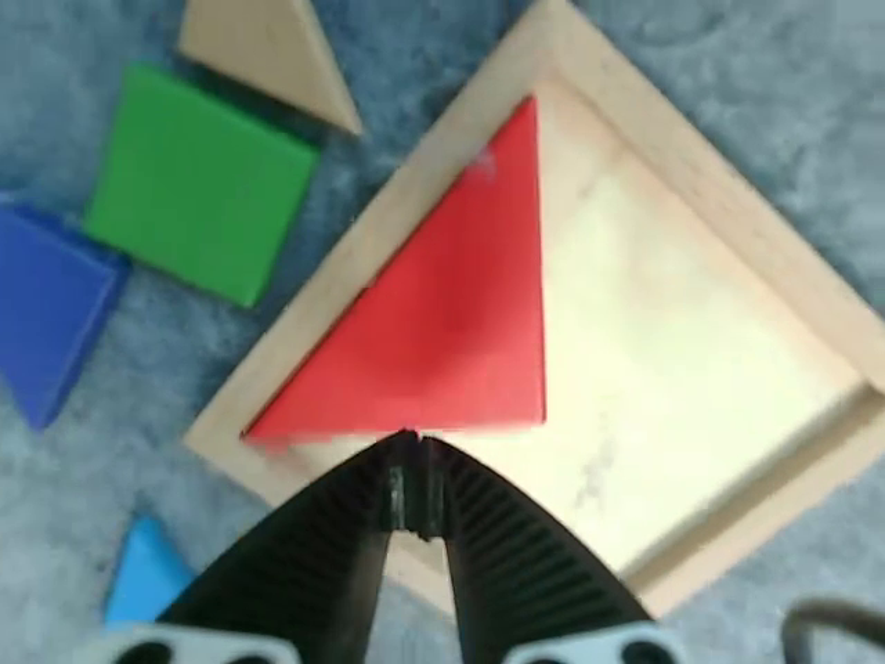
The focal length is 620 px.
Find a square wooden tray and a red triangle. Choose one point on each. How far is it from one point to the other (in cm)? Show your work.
Square wooden tray: at (716, 360), depth ≈ 13.8 cm
Red triangle: at (437, 349), depth ≈ 12.9 cm
Gap across the image ≈ 6.1 cm
Depth gap = 13.8 - 12.9 = 0.9 cm
Distance = sqrt(gap across the image^2 + depth gap^2) = sqrt(6.1^2 + 0.9^2) = 6.2 cm
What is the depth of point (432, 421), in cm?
13.6
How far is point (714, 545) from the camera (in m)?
0.150
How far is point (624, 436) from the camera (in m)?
0.146
